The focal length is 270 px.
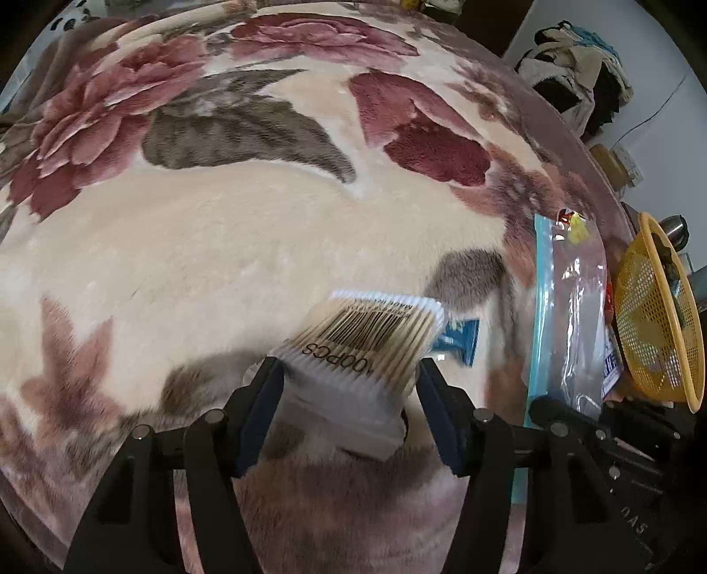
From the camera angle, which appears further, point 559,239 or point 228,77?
point 228,77

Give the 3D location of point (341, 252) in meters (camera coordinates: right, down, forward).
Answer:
(-0.008, -0.031, 0.195)

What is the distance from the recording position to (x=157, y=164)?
0.224 metres

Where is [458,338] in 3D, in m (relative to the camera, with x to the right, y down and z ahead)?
(0.071, 0.030, 0.173)

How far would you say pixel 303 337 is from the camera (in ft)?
0.443

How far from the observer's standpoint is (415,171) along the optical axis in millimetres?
239

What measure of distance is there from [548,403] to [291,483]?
16.6 centimetres

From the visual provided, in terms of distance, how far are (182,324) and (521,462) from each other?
202 mm

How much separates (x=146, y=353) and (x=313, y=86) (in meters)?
0.343

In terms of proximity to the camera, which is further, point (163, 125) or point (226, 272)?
point (163, 125)

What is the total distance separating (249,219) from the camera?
18.8 centimetres

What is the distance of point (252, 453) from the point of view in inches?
2.82

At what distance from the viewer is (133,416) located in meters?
0.134

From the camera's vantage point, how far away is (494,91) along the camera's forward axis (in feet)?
1.193

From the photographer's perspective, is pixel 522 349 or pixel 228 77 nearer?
pixel 522 349

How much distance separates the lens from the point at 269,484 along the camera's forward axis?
0.143 meters

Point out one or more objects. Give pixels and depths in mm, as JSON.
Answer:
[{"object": "floral blanket", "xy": [221, 221], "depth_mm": 183}]

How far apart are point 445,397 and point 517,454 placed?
34mm
